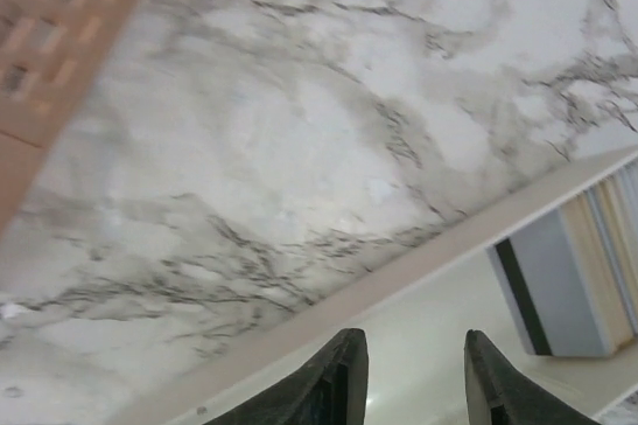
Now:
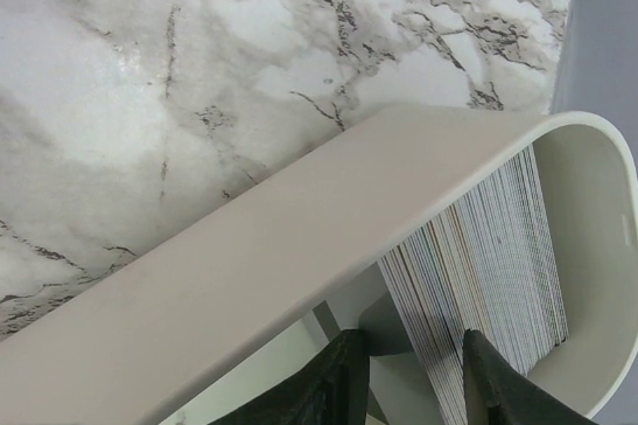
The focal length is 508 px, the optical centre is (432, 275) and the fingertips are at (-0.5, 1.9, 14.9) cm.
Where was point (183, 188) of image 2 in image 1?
[491, 185]
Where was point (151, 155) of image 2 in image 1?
[480, 168]
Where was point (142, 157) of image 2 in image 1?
[476, 168]
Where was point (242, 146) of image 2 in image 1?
[519, 166]
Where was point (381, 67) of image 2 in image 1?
[590, 129]
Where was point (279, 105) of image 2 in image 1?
[538, 147]
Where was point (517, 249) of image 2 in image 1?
out of view
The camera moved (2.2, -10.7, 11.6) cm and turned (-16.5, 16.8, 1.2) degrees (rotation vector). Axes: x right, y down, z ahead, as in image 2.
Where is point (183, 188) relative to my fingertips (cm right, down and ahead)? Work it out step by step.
In image 1: (491, 185)
Lens distortion: small
Without the rotation = (491, 185) rotated by (16.5, -16.8, -1.2) degrees = (334, 19)
Shift in y = 19 - 188 = -169 px
Pixels from centre = 19 - 275 = -256 px
Depth = (focal length * move down - pixels from centre * move ahead) / shift = (508 * (-10.7) - (-256) * 11.6) / (-169) = (-5435.6 - (-2969.6)) / (-169) = -2466 / (-169) = 14.6 cm
Right of the camera = (x - centre x) * depth / focal length = (183 - 432) * 14.6 / 508 = -7.2 cm
Down from the camera = (y - centre y) * depth / focal length = (188 - 275) * 14.6 / 508 = -2.5 cm
From the fingertips = (right, down, depth) - fingertips = (-7.2, -2.5, 14.6) - (-0.5, 1.9, 14.9) = (-6.7, -4.4, -0.3) cm
Would closing now pinch that exact spot? no
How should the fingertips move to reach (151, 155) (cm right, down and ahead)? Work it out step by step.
In image 1: (480, 168)
Lens distortion: small
Without the rotation = (480, 168) rotated by (16.5, -16.8, -1.2) degrees = (321, -4)
Shift in x = 321 - 151 = 170 px
Pixels from centre = 321 - 432 = -111 px
Depth = (focal length * move right - pixels from centre * move ahead) / shift = (508 * 2.2 - (-111) * 11.6) / 170 = (1117.6 - (-1287.6)) / 170 = 2405.2 / 170 = 14.1 cm
Right of the camera = (x - centre x) * depth / focal length = (151 - 432) * 14.1 / 508 = -7.8 cm
Down from the camera = (y - centre y) * depth / focal length = (155 - 275) * 14.1 / 508 = -3.3 cm
From the fingertips = (right, down, depth) - fingertips = (-7.8, -3.3, 14.1) - (-0.5, 1.9, 14.9) = (-7.3, -5.2, -0.8) cm
Would closing now pinch that exact spot? no
